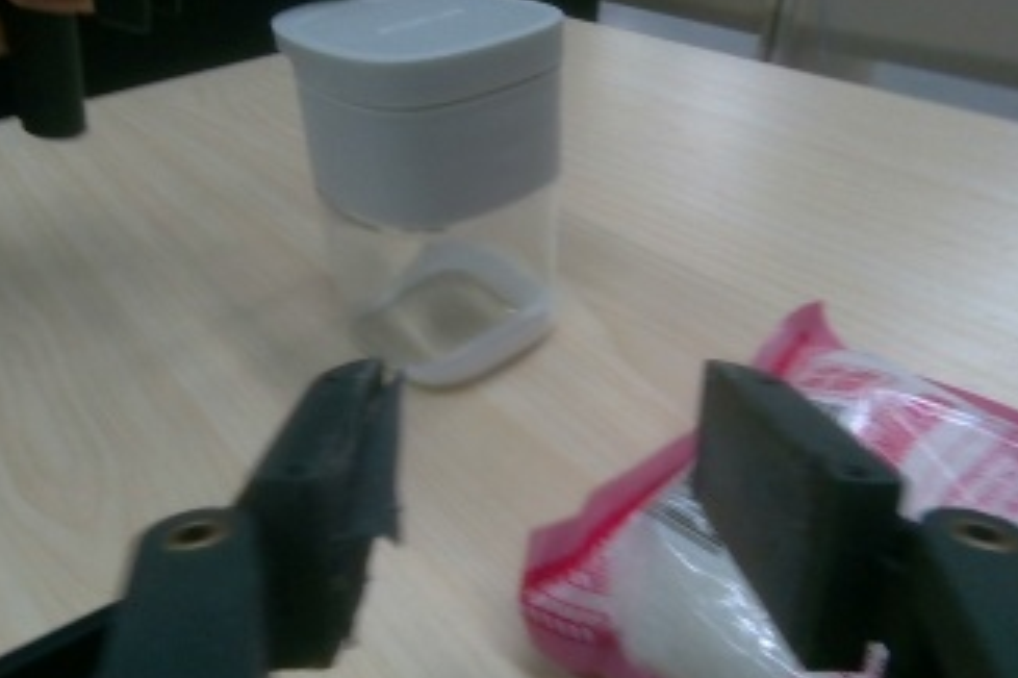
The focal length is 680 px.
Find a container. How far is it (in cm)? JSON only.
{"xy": [435, 160], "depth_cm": 19.1}
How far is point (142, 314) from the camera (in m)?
0.29
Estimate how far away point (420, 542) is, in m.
0.20
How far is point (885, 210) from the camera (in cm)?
33.5
